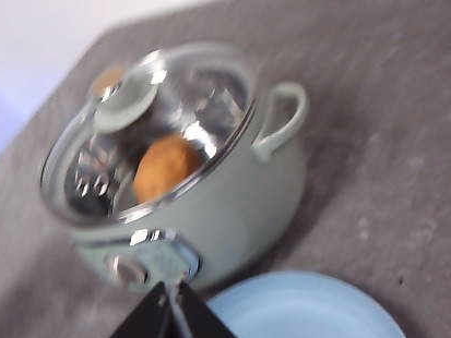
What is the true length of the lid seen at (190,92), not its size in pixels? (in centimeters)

22.8 cm.

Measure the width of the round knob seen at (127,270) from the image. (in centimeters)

3.2 cm.

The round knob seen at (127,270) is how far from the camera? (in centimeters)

42.2 cm.

